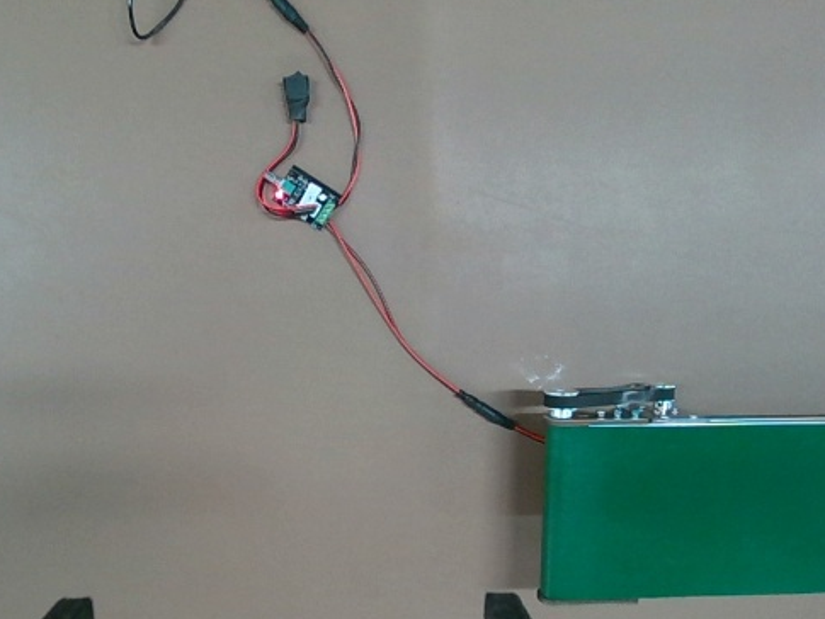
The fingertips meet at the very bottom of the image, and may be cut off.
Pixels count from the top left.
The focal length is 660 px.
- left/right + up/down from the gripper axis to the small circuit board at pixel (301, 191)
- left: 0.7in, up: 6.7in
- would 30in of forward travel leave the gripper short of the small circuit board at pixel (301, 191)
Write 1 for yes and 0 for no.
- 0
